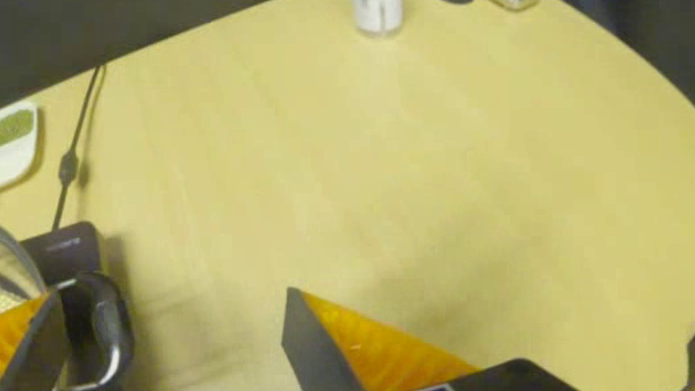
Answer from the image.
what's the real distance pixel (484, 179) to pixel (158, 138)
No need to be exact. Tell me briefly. Somewhere around 34 centimetres.
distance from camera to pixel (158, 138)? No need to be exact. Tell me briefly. About 43 centimetres.
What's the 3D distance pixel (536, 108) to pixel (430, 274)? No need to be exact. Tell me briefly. It's about 23 centimetres.
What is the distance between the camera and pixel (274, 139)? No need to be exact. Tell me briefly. I'd estimate 42 centimetres.
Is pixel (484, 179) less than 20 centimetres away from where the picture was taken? No
